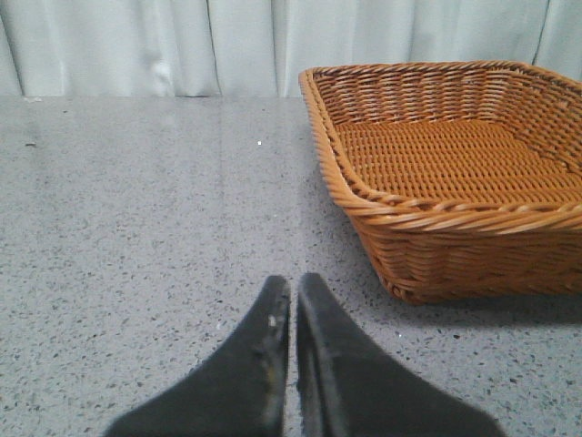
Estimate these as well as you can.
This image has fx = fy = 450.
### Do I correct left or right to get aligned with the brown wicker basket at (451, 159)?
From what I can see, right.

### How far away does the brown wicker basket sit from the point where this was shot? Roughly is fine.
It's 0.38 m away.

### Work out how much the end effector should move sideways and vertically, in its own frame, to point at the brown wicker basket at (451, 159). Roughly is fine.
You'd move 0.14 m to the right and 0.03 m down.

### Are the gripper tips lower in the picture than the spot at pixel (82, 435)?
No.

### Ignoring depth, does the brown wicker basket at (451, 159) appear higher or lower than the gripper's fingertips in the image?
The brown wicker basket at (451, 159) is higher in the image.

